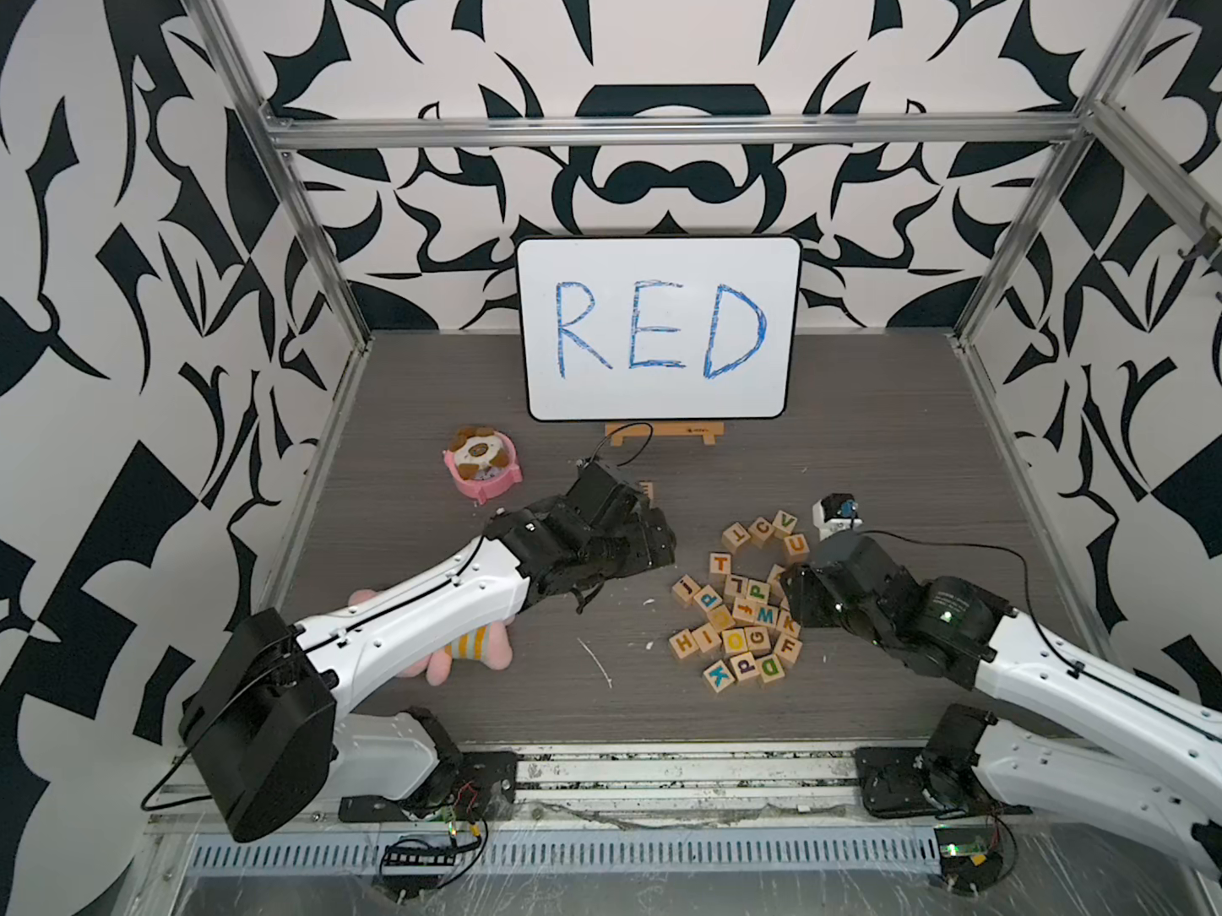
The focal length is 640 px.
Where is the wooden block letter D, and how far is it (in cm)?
(770, 670), 81.5 cm
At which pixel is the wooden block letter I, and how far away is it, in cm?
(706, 638), 84.2 cm
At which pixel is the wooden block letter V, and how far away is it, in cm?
(784, 524), 94.8 cm
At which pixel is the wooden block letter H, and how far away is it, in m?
(684, 642), 0.840 m
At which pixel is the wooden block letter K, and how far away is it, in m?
(719, 675), 0.812 m
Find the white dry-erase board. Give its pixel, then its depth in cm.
(612, 327), 97.1 cm
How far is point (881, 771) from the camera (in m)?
0.76
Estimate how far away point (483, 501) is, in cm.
99.2
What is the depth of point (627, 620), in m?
0.88
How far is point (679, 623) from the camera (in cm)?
88.2
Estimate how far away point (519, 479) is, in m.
1.02
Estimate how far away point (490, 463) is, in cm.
97.2
